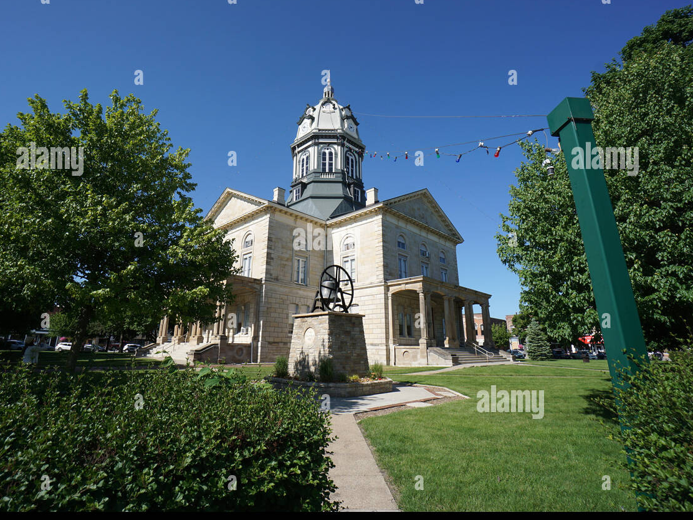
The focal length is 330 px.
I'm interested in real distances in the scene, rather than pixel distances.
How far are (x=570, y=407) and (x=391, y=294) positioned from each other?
20100 mm

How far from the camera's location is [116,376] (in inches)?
227

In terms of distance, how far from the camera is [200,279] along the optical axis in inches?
550

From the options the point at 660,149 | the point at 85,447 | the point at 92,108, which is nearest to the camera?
the point at 85,447

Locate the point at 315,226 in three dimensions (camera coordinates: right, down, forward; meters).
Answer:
(-3.45, -3.59, 35.38)

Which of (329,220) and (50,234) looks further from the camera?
(329,220)

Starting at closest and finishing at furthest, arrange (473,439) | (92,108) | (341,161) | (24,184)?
(473,439), (24,184), (92,108), (341,161)

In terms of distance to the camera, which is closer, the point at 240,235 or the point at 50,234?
the point at 50,234

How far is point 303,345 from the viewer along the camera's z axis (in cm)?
1495

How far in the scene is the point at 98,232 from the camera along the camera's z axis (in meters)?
10.5

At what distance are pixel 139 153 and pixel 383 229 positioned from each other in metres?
22.6

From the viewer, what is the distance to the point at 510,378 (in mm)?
18587

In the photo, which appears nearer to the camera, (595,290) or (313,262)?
(595,290)

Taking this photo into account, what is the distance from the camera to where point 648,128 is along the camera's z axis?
9.80 m

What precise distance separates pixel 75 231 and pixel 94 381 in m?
6.90

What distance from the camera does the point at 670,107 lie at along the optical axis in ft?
32.6

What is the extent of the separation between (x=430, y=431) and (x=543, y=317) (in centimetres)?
488

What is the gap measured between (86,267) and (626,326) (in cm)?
1541

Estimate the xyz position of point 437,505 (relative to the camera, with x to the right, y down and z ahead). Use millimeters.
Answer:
(1239, 3368, 4562)

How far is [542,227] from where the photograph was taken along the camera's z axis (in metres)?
10.2

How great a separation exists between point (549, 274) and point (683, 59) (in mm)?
9062

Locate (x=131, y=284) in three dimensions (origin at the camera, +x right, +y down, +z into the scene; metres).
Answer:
(-7.66, 0.88, 11.37)

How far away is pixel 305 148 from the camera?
141 feet
